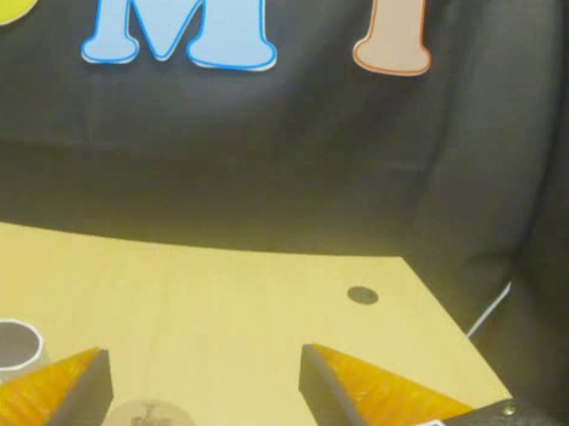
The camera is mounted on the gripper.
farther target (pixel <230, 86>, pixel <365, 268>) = pixel <365, 268>
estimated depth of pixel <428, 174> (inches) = 28
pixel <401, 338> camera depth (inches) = 22
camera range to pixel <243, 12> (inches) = 23
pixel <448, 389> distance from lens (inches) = 17
